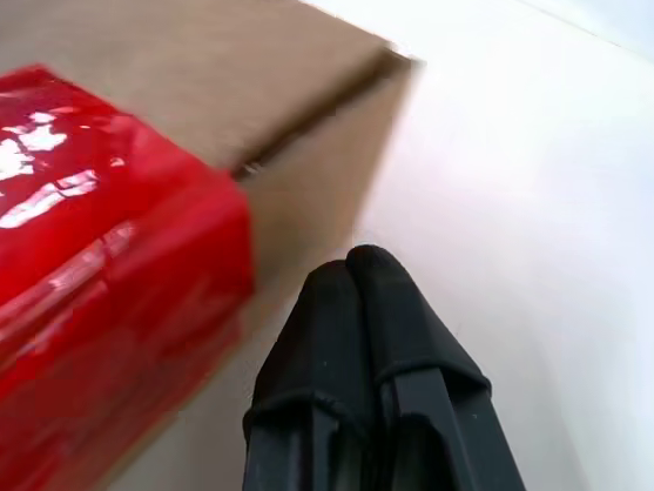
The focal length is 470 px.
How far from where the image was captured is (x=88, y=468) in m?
0.072

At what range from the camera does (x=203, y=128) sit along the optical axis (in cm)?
7.1

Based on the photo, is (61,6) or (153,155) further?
(61,6)

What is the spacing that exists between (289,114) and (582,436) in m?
0.097

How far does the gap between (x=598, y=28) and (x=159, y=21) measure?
0.224 metres

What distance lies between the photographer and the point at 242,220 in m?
0.070

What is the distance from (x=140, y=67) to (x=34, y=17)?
2.7 centimetres

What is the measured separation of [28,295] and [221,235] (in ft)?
0.082

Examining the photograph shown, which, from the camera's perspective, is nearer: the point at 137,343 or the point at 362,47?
the point at 137,343

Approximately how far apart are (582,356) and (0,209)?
0.127m

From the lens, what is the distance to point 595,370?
11.6 cm

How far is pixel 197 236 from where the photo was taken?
2.54 inches

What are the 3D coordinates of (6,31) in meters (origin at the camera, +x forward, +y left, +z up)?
(0.085, 0.059, 0.039)

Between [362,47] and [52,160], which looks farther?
[362,47]

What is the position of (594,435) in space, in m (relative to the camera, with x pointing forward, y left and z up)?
(0.106, -0.062, -0.044)

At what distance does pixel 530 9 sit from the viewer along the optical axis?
0.233m

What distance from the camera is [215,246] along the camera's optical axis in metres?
0.068

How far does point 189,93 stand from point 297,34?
1.01 inches

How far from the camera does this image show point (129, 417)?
0.241 ft

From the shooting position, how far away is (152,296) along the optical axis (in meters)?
0.064

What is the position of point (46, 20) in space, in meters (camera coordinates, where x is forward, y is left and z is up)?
(0.086, 0.053, 0.042)
